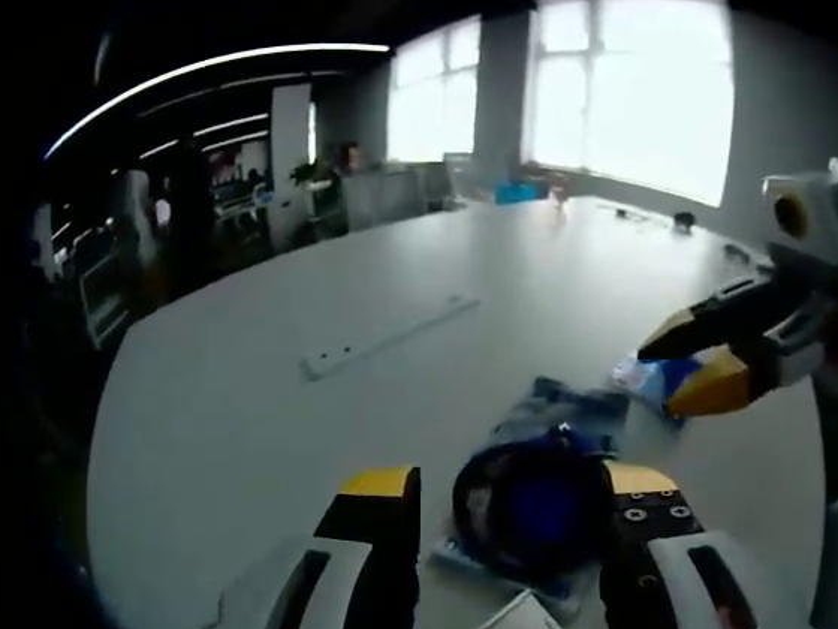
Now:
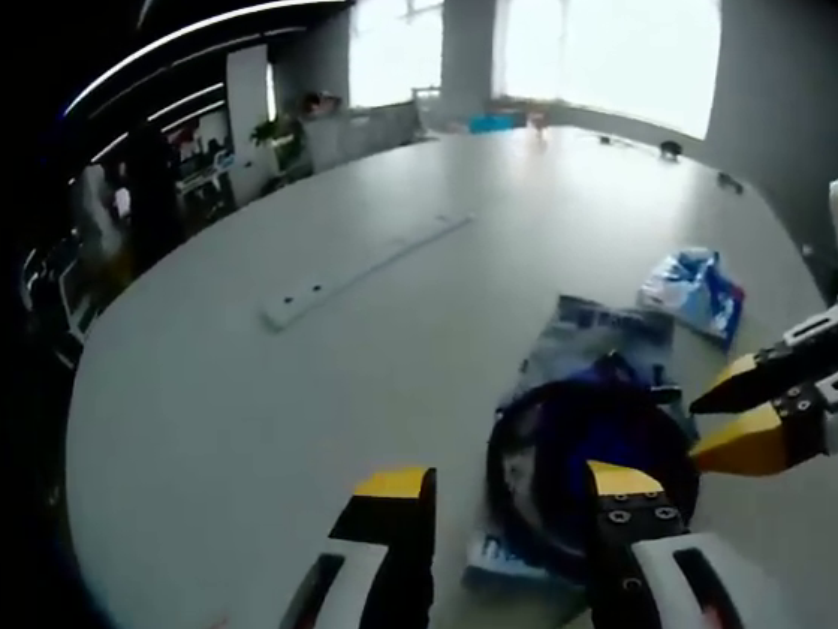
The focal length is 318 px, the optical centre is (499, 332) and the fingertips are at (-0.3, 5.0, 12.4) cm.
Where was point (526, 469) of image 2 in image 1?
[485, 502]
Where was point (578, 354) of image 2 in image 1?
[541, 423]
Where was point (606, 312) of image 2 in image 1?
[570, 392]
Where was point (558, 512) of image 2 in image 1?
[503, 534]
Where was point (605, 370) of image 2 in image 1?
[554, 438]
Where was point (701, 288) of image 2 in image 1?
[658, 374]
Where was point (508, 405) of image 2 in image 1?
[479, 455]
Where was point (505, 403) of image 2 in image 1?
[478, 452]
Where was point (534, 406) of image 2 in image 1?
[502, 457]
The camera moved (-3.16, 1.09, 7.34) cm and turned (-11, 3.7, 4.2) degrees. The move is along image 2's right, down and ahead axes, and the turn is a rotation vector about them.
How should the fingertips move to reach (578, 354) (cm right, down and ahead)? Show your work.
Match in image 1: (541, 423)
Lens distortion: small
With the camera's turn undone = (541, 423) rotated by (11, -3.7, -4.2) degrees = (523, 357)
Parallax in x = 523 − 578 = -55 px
Pixels from centre = 523 − 499 = 24 px
Depth = (focal length × move right − pixels from centre × move ahead) / parallax = (318 × (-3.16) − 24 × 7.34) / (-55) = (-1004.88 − 176.16) / (-55) = -1181.04 / (-55) = 21.5 cm
Right of the camera = (x − centre x) × depth / focal length = (578 − 499) × 21.5 / 318 = 5.3 cm
Down from the camera = (y − centre y) × depth / focal length = (354 − 332) × 21.5 / 318 = 1.5 cm
From the fingertips = (right, down, depth) − fingertips = (5.3, 1.5, 21.5) − (-0.3, 5.0, 12.4) = (5.6, -3.5, 9.1) cm
Is that point where the fingertips would close? no
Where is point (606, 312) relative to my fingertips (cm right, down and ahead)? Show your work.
Match in image 1: (570, 392)
Lens distortion: small
With the camera's turn undone = (570, 392) rotated by (11, -3.7, -4.2) degrees = (550, 325)
Parallax in x = 550 − 606 = -56 px
Pixels from centre = 550 − 499 = 51 px
Depth = (focal length × move right − pixels from centre × move ahead) / parallax = (318 × (-3.16) − 51 × 7.34) / (-56) = (-1004.88 − 374.34) / (-56) = -1379.22 / (-56) = 24.6 cm
Right of the camera ≈ 8.6 cm
Down from the camera ≈ -1.6 cm
From the fingertips = (right, down, depth) − fingertips = (8.6, -1.6, 24.6) − (-0.3, 5.0, 12.4) = (8.9, -6.6, 12.2) cm
Is that point where the fingertips would close? no
